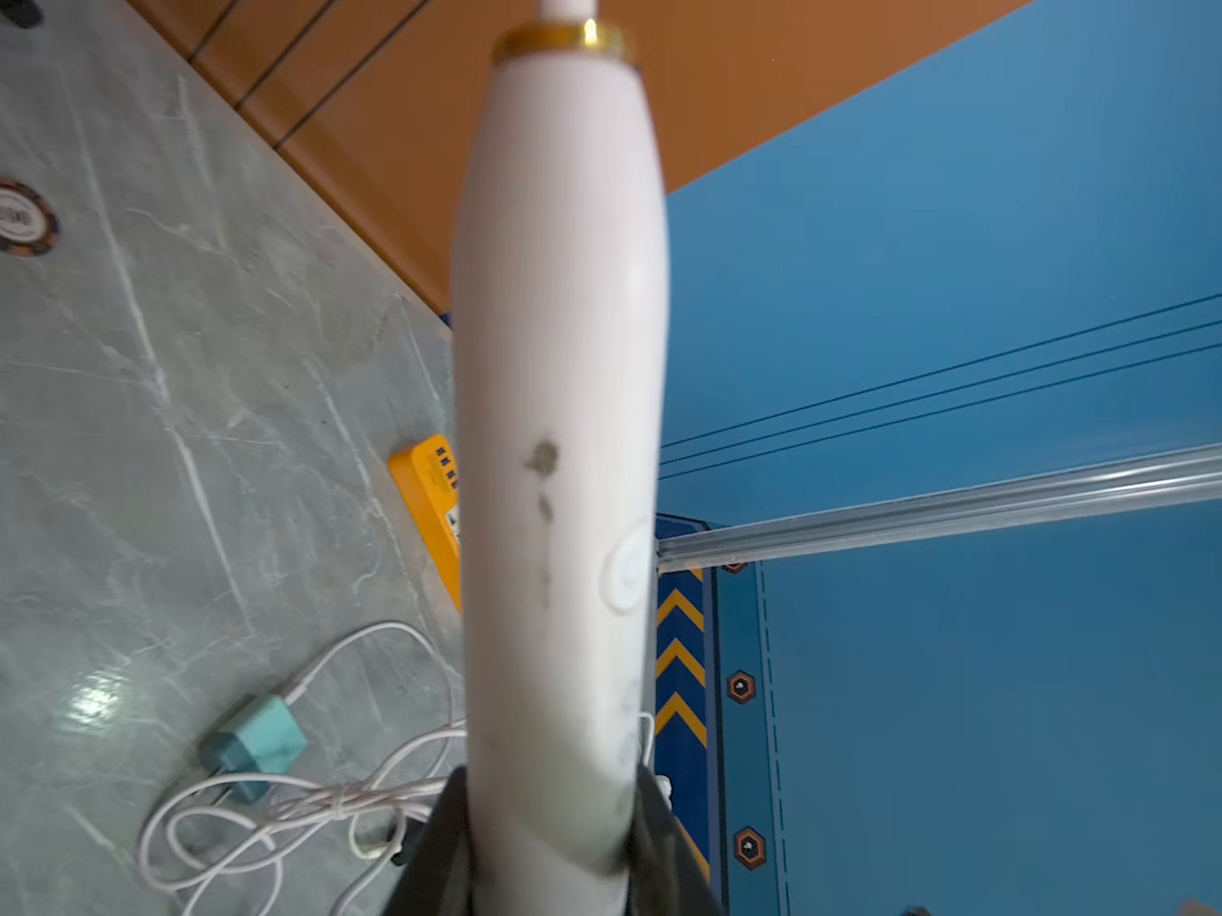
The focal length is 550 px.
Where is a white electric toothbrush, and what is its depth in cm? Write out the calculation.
Location: (560, 426)
Edges: (461, 491), (656, 491)
Apparent size = 656 - 461 = 195 px
True size ~ 2.0 cm
Distance from the camera = focal length * true size / apparent size = 550 * 2.0 / 195 = 5.6 cm
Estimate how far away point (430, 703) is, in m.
0.470
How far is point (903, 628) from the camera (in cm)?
76.4
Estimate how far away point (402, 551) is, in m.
0.475
